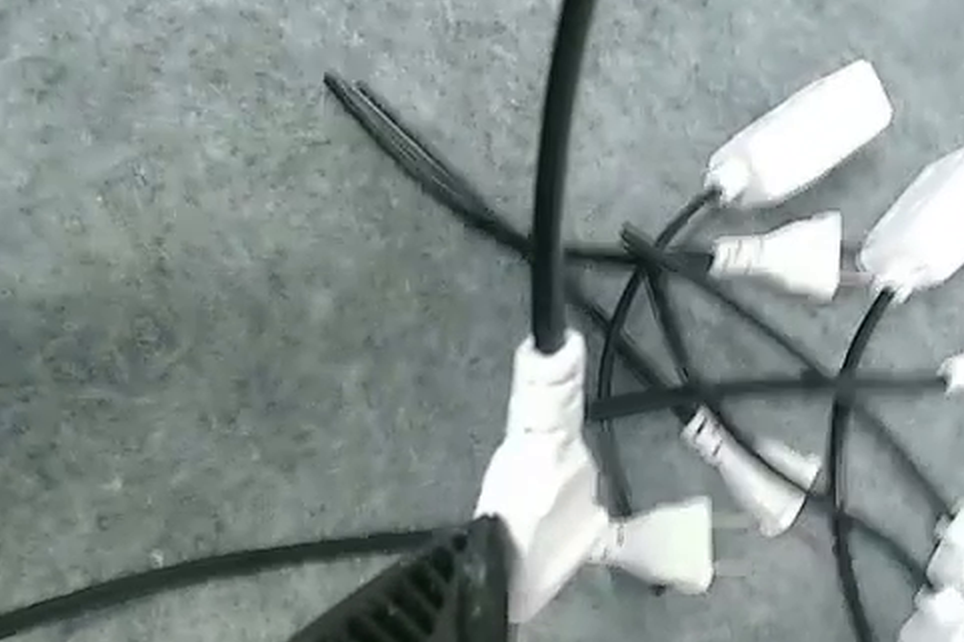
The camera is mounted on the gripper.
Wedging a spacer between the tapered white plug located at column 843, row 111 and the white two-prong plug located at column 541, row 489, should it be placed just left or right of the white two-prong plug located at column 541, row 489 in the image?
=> right
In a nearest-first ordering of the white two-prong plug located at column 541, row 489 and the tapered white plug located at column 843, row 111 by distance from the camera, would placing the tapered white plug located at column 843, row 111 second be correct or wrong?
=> correct
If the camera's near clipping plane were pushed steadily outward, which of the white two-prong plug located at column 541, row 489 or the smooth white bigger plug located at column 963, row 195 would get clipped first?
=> the white two-prong plug
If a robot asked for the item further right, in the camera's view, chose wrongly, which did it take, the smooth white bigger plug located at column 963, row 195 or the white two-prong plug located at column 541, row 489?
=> the white two-prong plug
